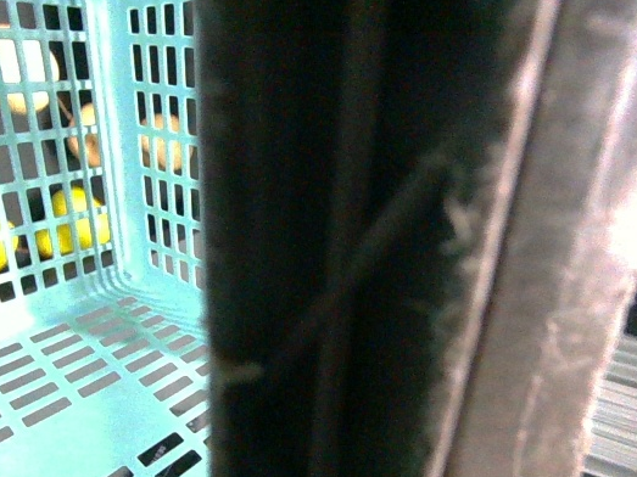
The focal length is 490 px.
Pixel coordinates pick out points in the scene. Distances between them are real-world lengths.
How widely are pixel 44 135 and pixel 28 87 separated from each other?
0.028 metres

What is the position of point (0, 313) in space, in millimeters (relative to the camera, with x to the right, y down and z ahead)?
(-194, 46, 286)

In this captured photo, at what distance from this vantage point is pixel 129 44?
0.987ft

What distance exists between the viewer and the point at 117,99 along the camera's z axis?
0.313 metres

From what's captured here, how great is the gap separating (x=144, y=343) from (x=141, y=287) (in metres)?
0.064

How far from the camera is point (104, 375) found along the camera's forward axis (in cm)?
26.9

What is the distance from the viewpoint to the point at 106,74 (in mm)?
306

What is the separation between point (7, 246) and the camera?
0.937 ft

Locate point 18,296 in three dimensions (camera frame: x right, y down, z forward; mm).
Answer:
(-186, 36, 292)

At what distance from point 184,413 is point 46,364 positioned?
0.087m

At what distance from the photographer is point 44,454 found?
8.82 inches

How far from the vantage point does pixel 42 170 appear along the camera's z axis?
245 mm

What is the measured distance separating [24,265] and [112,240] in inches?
2.34

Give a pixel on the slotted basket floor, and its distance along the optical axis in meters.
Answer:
[37,382], 0.259 meters

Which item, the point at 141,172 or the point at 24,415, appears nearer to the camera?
the point at 24,415

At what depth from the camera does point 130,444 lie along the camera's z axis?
0.238 meters
